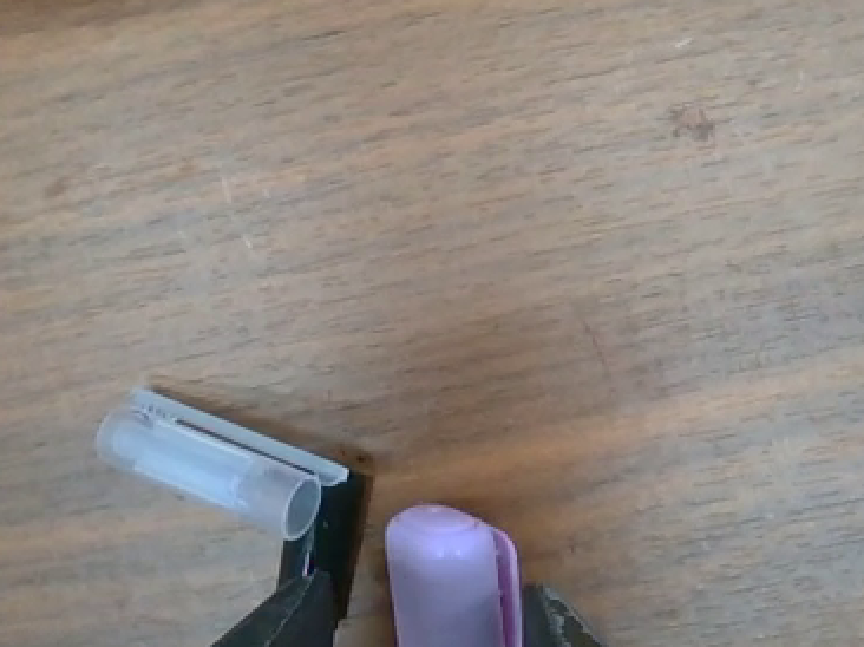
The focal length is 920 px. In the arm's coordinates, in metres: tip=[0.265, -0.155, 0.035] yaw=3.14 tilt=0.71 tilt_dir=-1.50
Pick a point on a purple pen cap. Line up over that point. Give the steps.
Purple pen cap: at (454, 636)
Going straight down, the gripper lands at: (427, 597)
Offset right in the image ≈ 0.004 m
Offset up in the image ≈ -0.007 m
Image right, in the arm's axes = (cos(yaw), sin(yaw)) = (cos(3.14), sin(3.14)) = (-1.000, 0.002)
Image up, in the arm's axes = (-sin(yaw), cos(yaw)) = (-0.002, -1.000)
Move = offset right × image right + offset up × image up = 0.004 × (-1.000, 0.002) + (-0.007) × (-0.002, -1.000) = (-0.004, 0.007) m
Target = tip + move = (0.265, -0.155) + (-0.004, 0.007) = (0.261, -0.148) m
Length of the move = √((-0.004)² + 0.007²) = 0.008 m
Lined up before the move (within 0.02 m)? 0.008 < 0.02, so yes
